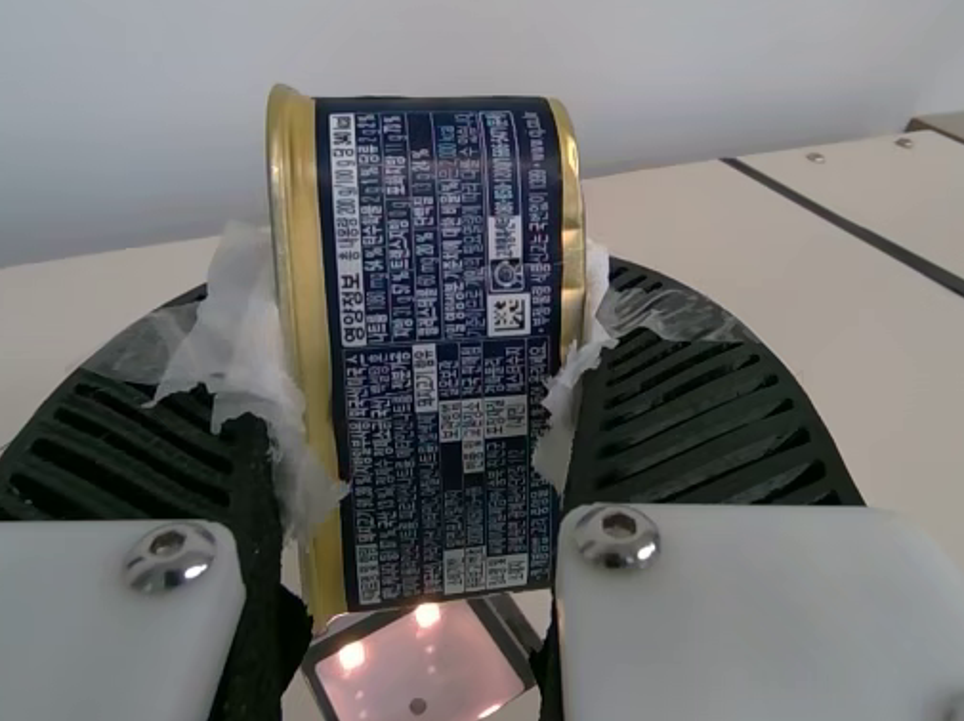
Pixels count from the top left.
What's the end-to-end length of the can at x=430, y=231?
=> Looks like 7.7 centimetres.
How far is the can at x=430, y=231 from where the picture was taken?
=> Around 10.5 centimetres.
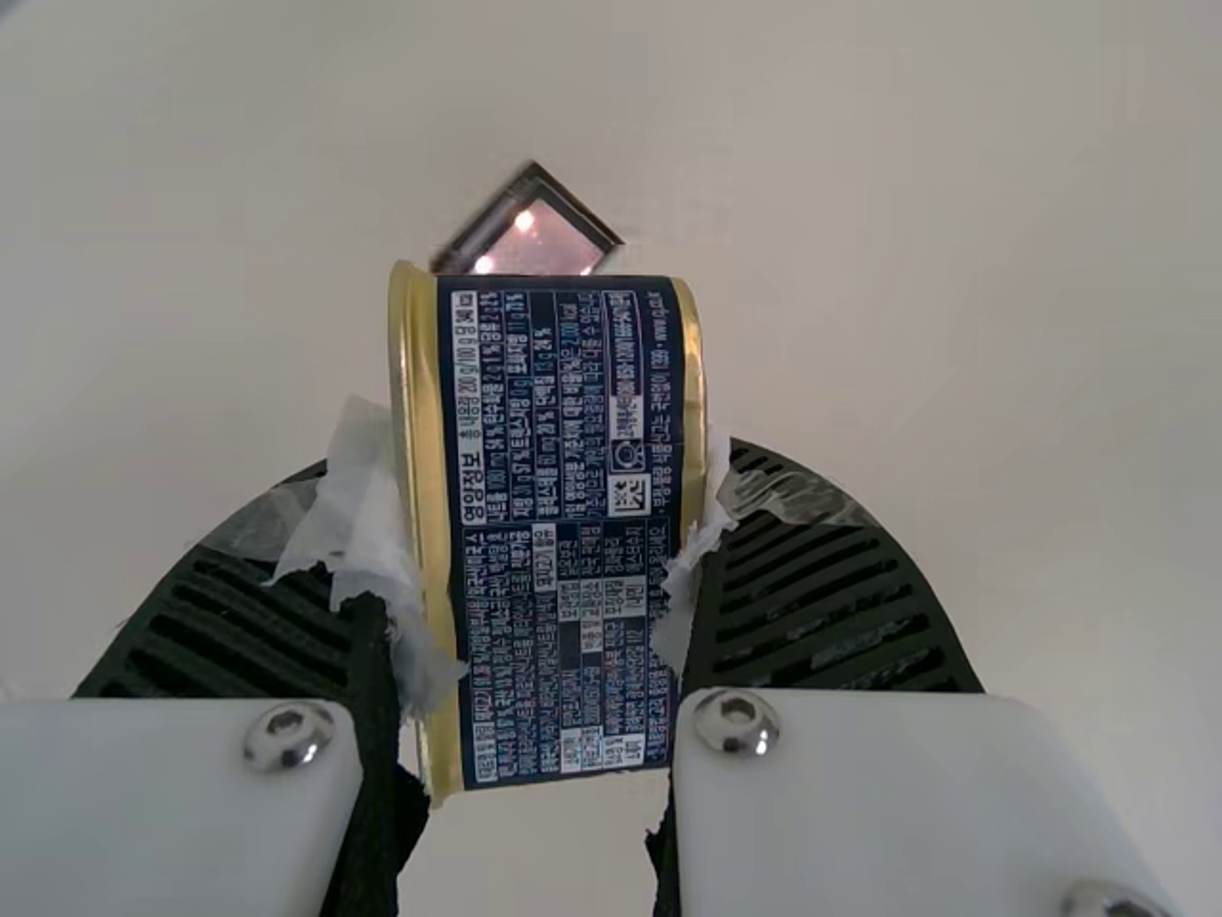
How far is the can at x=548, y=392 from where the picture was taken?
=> Around 10.7 centimetres.
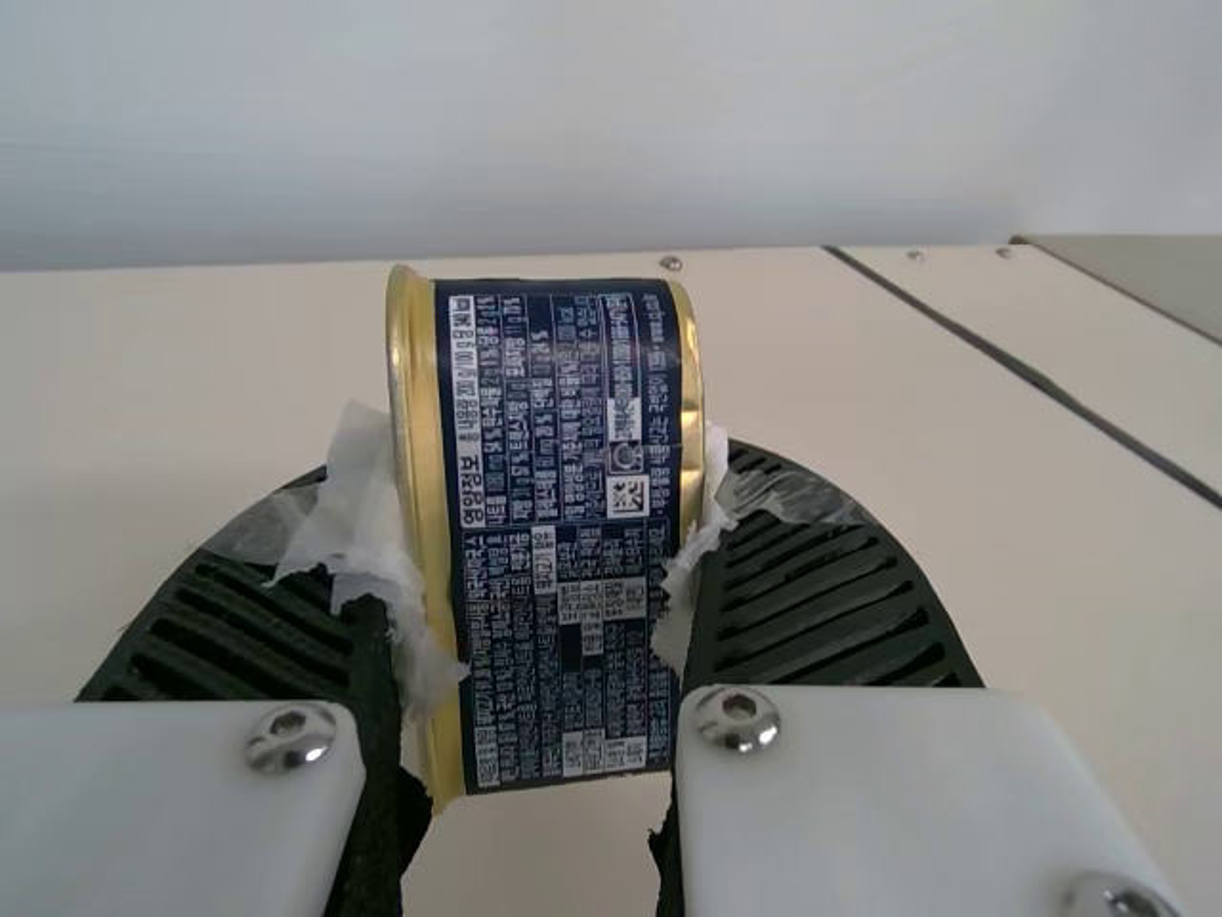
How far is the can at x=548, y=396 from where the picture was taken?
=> Around 10.5 centimetres.
